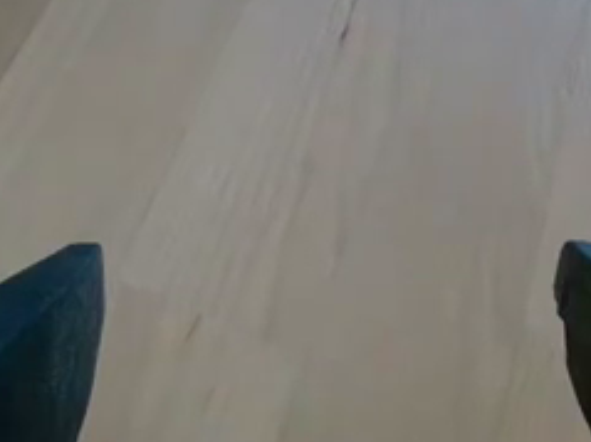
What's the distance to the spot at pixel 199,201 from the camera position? 19.2 cm.
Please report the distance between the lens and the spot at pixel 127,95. 19.7 cm.
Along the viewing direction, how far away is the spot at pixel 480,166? 21.5 cm.
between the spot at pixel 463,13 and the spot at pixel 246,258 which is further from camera The spot at pixel 463,13.
